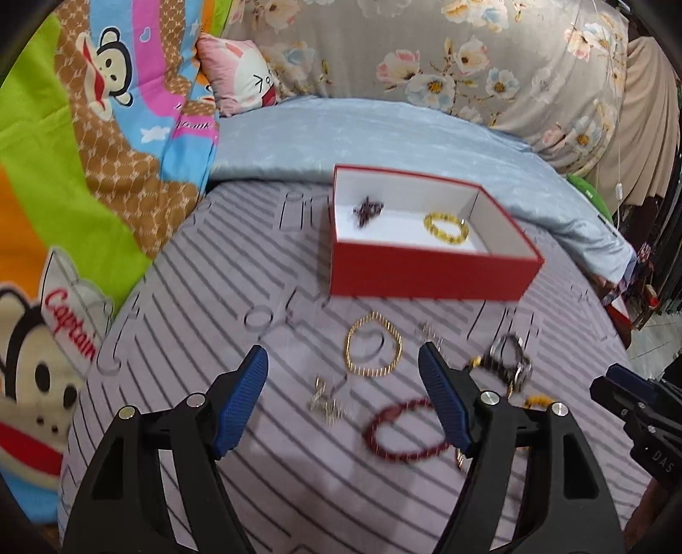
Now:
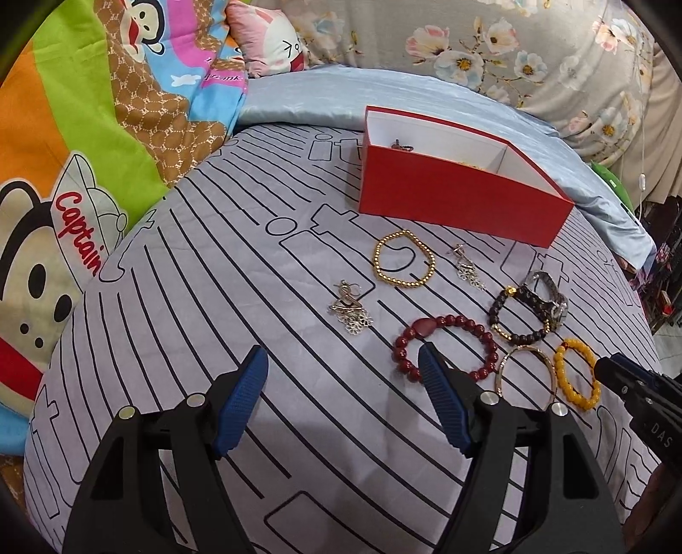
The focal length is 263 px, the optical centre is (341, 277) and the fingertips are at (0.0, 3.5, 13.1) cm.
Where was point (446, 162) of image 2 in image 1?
[411, 248]
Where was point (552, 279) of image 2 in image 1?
[519, 339]
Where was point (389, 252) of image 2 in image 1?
[359, 340]
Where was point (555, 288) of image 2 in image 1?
[521, 350]
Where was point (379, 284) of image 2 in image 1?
[350, 374]
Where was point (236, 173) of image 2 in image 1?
[211, 252]
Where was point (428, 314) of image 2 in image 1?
[395, 400]
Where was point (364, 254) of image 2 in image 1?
[336, 345]
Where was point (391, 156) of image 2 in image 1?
[357, 248]
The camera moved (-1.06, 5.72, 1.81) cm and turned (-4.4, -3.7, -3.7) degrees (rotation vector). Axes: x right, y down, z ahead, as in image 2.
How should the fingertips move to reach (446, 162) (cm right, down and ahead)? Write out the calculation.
Same point in image 1: (411, 248)
Lens distortion: too large to triangulate
Depth: about 18.3 cm
Right of the camera: about 8.4 cm
Down from the camera: about -9.1 cm
From the fingertips = (right, down, depth) - fingertips = (8.4, -9.1, 18.3) - (0.0, 3.5, 13.1) = (8.4, -12.6, 5.2) cm
Is that point where the fingertips would close? no
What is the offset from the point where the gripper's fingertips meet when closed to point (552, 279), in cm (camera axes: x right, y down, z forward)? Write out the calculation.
Same point in image 1: (519, 339)
Lens distortion: too large to triangulate
Depth: about 19.0 cm
Right of the camera: about 20.1 cm
Down from the camera: about 0.2 cm
From the fingertips = (right, down, depth) - fingertips = (20.1, 0.2, 19.0) - (0.0, 3.5, 13.1) = (20.1, -3.3, 5.9) cm
Is that point where the fingertips would close? no
